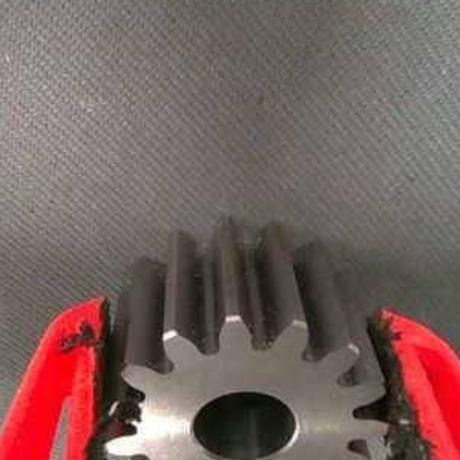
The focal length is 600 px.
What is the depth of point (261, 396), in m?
0.09
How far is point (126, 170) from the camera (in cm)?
9.7
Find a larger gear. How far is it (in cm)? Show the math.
Position in the image: (247, 356)
Opposite edges: (115, 357), (381, 375)
Size in pixels = √((381 - 115)² + (375 - 357)²) = 267 px
True size ≈ 3.6 cm
Distance from the camera = focal length × true size / size in pixels = 600 × 3.6 / 267 = 8.1 cm
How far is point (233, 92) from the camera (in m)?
0.09
